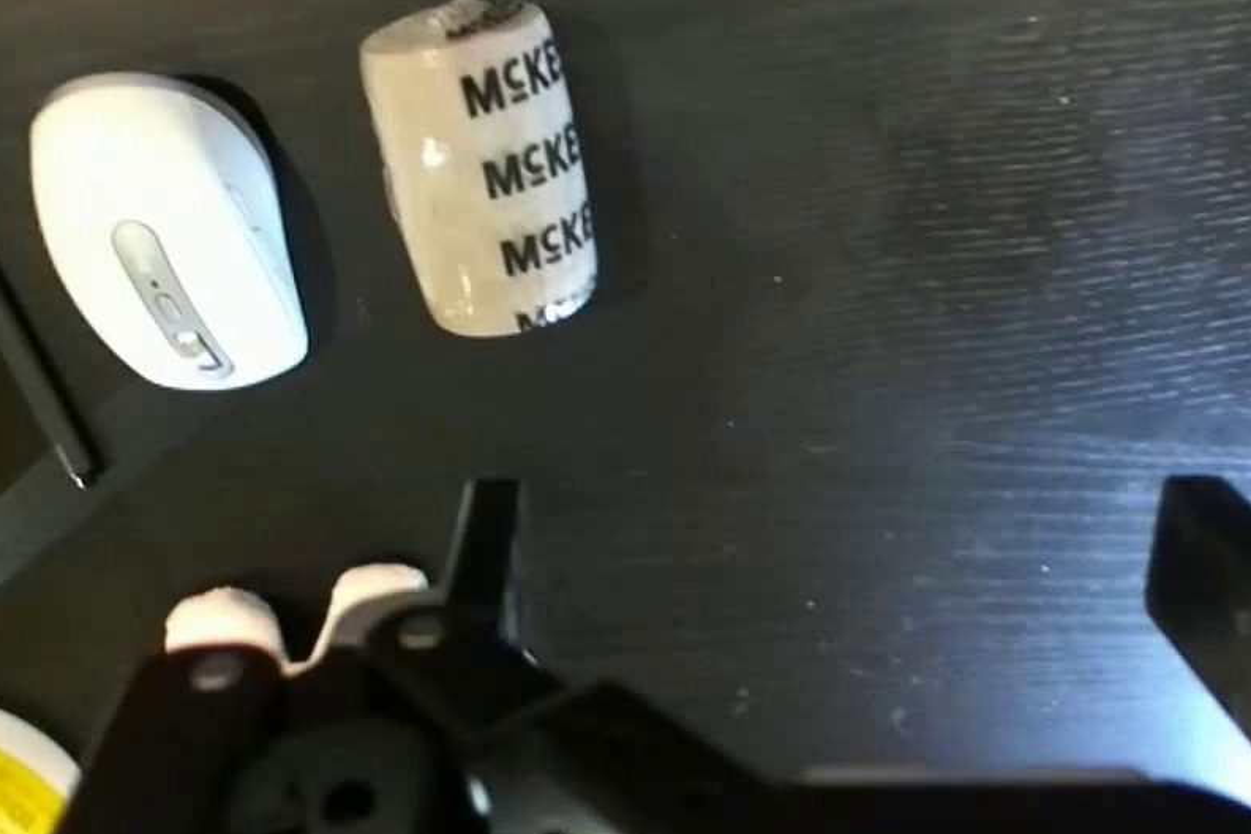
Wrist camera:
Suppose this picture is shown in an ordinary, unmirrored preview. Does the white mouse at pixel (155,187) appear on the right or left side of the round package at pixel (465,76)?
left
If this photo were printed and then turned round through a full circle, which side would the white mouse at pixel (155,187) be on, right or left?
left
